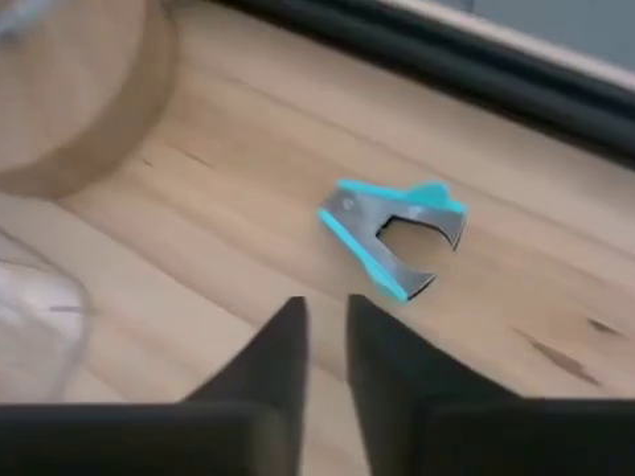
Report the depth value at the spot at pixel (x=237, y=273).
19.0cm
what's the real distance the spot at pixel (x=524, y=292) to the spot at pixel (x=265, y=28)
17.1cm
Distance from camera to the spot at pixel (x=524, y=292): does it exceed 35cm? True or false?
false
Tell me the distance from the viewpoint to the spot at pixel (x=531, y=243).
17.9cm
